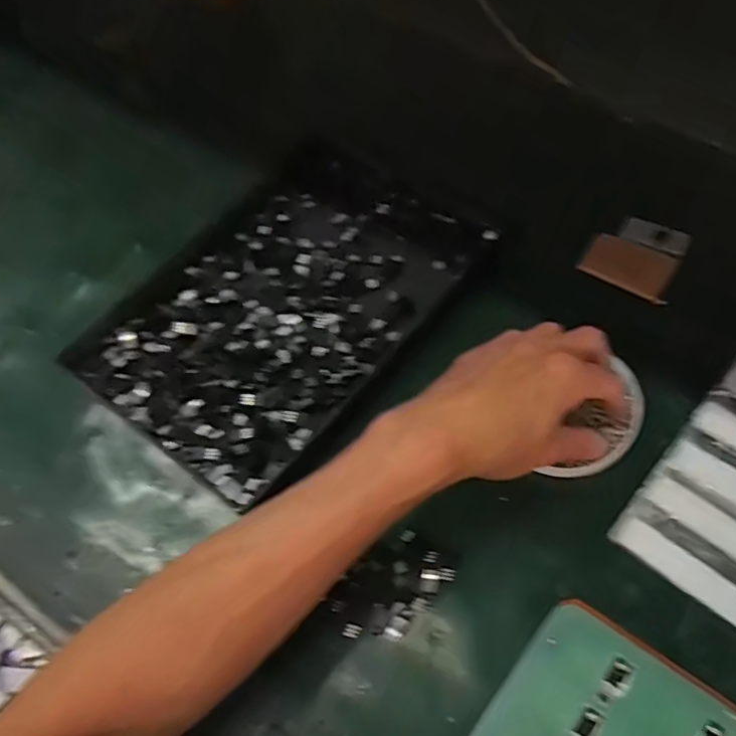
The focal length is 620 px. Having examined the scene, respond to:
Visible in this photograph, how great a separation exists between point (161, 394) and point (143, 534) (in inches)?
3.86

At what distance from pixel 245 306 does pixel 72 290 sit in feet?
0.492

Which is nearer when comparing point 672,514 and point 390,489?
point 390,489

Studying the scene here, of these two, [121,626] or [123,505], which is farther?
[123,505]

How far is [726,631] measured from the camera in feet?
1.039

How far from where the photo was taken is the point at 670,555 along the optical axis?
34.7 cm

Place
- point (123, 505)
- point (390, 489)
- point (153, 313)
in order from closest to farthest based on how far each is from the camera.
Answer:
point (390, 489), point (123, 505), point (153, 313)

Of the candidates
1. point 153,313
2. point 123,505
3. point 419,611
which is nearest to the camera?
point 419,611

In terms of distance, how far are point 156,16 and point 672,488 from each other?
700 millimetres

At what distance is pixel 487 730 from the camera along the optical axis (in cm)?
29.8

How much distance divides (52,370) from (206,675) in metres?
0.290

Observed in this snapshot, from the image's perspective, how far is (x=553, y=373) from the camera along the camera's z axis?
325mm

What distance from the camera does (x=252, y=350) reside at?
47.7cm

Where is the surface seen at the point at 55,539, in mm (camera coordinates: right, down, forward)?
(-209, 121, 441)

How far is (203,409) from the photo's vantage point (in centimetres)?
45.0

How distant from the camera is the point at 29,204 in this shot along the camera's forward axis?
0.615m

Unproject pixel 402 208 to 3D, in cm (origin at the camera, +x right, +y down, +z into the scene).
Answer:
(3.2, -12.3, 52.8)

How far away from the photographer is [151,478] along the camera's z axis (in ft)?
1.495

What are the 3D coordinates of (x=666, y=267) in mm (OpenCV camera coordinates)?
(236, -77, 476)

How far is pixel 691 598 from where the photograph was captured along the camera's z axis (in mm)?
330

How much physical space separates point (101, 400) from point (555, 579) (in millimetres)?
345

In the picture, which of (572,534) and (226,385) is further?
(226,385)

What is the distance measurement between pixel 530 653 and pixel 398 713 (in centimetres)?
8.7
